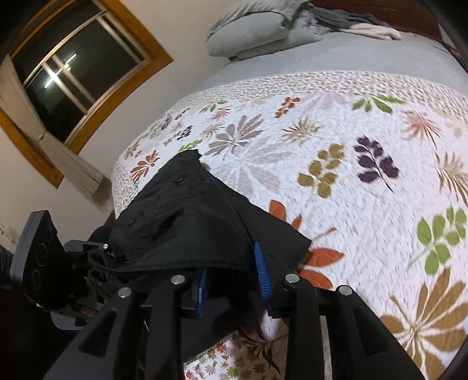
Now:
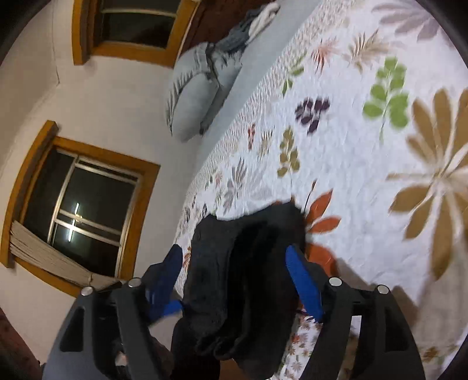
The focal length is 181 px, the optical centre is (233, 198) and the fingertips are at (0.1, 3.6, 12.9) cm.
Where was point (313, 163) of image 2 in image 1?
[343, 208]
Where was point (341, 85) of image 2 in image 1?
[418, 175]
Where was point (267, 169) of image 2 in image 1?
[288, 159]
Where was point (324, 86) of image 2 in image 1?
[403, 155]
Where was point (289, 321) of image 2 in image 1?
[222, 330]
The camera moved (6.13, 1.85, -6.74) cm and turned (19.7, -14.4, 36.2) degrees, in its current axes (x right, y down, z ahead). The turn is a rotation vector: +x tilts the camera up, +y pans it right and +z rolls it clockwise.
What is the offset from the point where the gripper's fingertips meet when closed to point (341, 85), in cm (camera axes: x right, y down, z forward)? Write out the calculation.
Match in image 1: (418, 175)
Lens distortion: too large to triangulate
Depth ~ 16.7 cm
Right of the camera ~ 14.0 cm
Down from the camera ~ -14.6 cm
From the fingertips = (right, down, depth) - fingertips = (14.0, -14.6, 16.7) - (0.1, 3.6, 12.9) = (13.9, -18.2, 3.8) cm
Would the fingertips close on that exact spot? no
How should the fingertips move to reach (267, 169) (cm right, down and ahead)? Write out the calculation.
Match in image 1: (288, 159)
Lens distortion: small
Corrected for the turn = (288, 159) rotated by (-19.7, 14.4, -36.2) degrees = (319, 177)
Parallax in x = 319 - 267 = 52 px
Pixels from centre = 319 - 233 = 86 px
Depth = (focal length * move right - pixels from centre * move ahead) / parallax = (181 * 6.13 - 86 * (-6.74)) / 52 = (1109.53 - (-579.64)) / 52 = 1689.17 / 52 = 32.5 cm
Right of the camera ~ 6.2 cm
Down from the camera ~ -5.4 cm
From the fingertips = (right, down, depth) - fingertips = (6.2, -5.4, 32.5) - (0.1, 3.6, 12.9) = (6.1, -9.0, 19.6) cm
Would the fingertips close on that exact spot? no
